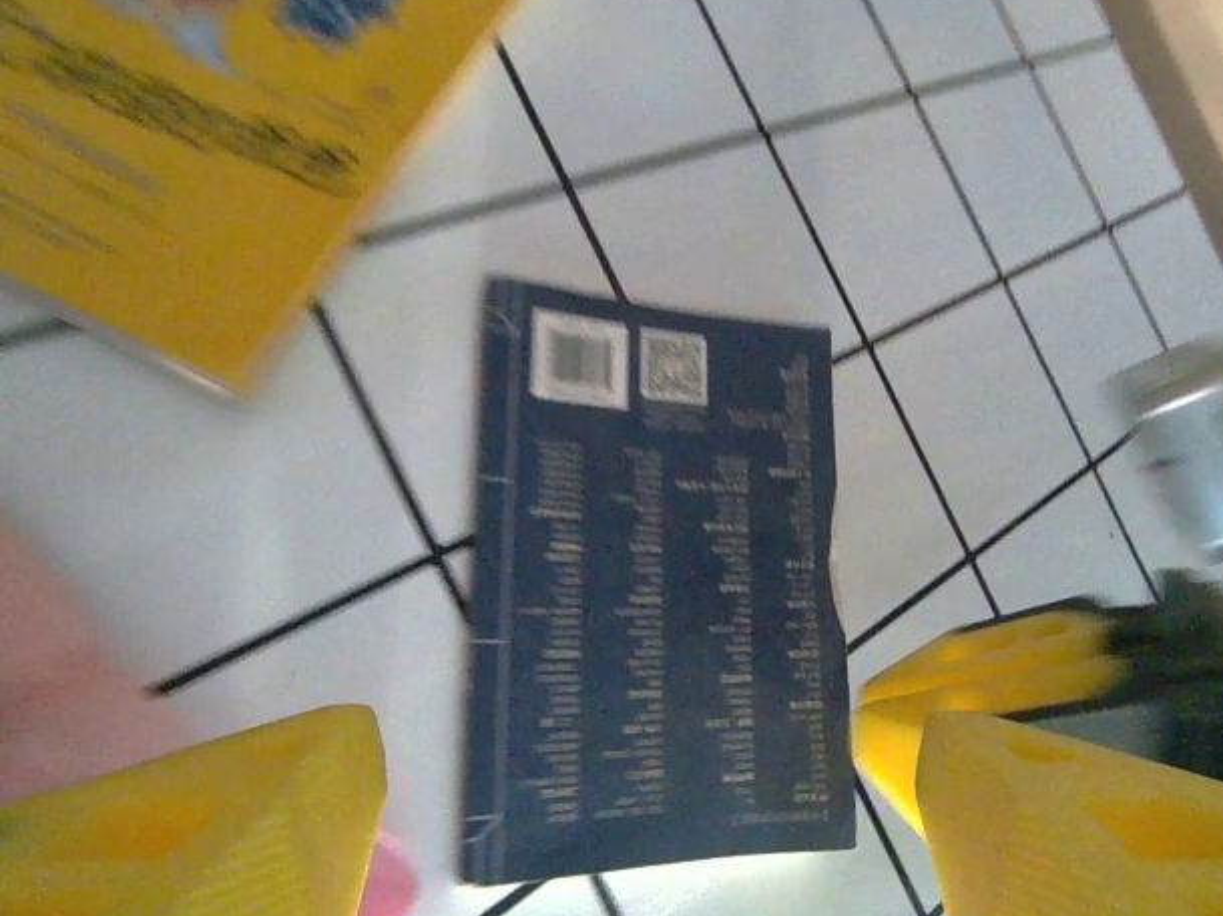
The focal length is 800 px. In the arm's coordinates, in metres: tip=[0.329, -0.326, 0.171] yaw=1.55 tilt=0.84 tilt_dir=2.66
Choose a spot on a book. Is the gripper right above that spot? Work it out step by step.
Book: pixel (657, 679)
Going straight down, the gripper lands at: (405, 707)
Error right in the image ~ 0.078 m
Error up in the image ~ 0.008 m
Image right, in the arm's axes = (cos(yaw), sin(yaw)) = (cos(1.55), sin(1.55)) = (0.021, 1.000)
Image up, in the arm's axes = (-sin(yaw), cos(yaw)) = (-1.000, 0.021)
Move = error right * image right + error up * image up = 0.078 * (0.021, 1.000) + 0.008 * (-1.000, 0.021) = (-0.006, 0.078) m
New position = tip + move = (0.329, -0.326) + (-0.006, 0.078) = (0.323, -0.248) m
Length of the move = sqrt((-0.006)**2 + 0.078**2) = 0.078 m
Lined up (within 0.02 m)? 0.078 >= 0.02, so no
